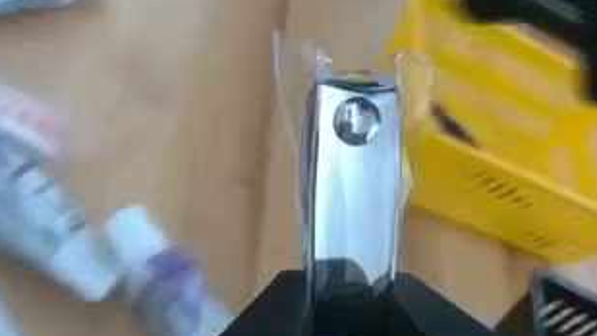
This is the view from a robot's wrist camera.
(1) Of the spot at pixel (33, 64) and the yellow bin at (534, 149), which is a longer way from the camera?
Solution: yellow bin at (534, 149)
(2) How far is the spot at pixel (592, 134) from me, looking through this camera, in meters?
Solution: 0.375
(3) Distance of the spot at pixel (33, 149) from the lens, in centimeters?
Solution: 21.8
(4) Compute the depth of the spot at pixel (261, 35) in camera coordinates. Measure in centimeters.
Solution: 33.8
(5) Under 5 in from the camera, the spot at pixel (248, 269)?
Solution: no
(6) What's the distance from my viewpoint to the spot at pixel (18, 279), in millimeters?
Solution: 203
